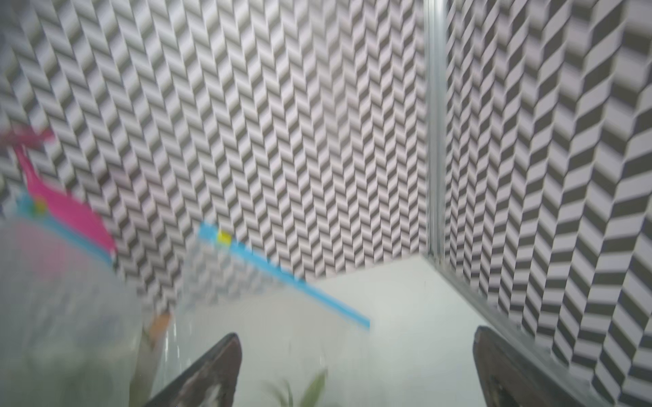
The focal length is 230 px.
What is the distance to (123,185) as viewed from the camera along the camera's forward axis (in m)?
0.43

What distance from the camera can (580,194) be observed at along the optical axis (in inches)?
10.28

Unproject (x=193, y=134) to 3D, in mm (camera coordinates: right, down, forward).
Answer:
(-270, -133, 425)

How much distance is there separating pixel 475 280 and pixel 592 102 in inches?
12.80

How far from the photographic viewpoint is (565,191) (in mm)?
275

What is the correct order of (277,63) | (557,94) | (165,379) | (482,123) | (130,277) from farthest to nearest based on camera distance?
(130,277) > (277,63) > (482,123) > (165,379) > (557,94)

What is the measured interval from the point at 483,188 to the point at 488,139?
78 millimetres

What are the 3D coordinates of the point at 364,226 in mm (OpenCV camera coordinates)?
(67, 36, 563)

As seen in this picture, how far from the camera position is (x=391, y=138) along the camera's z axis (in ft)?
1.68

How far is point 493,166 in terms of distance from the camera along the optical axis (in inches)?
14.48

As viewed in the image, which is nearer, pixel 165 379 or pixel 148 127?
pixel 165 379

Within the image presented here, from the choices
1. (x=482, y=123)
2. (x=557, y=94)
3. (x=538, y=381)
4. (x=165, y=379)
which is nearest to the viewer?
(x=538, y=381)

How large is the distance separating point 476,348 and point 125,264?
64.0 cm

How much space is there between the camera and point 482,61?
0.35m

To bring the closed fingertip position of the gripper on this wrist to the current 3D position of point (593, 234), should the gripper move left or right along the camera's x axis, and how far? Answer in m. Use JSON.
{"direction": "right", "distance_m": 0.284}

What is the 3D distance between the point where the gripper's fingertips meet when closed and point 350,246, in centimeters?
46.6

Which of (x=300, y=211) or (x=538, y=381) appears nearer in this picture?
(x=538, y=381)

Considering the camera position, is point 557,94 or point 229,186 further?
point 229,186

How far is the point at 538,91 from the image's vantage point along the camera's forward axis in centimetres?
28.2

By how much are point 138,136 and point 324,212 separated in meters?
0.37

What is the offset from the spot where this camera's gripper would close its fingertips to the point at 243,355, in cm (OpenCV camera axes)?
(-13.8, 14.0, 22.8)

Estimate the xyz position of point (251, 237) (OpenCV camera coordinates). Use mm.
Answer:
(-191, 57, 509)

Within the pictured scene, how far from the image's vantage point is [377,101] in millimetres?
483

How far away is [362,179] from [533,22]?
13.46 inches

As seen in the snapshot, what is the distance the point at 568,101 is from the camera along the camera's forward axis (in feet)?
0.83

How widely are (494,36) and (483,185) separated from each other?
205mm

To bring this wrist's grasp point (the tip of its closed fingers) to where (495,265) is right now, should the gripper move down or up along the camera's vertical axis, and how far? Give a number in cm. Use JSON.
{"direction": "down", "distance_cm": 3.8}
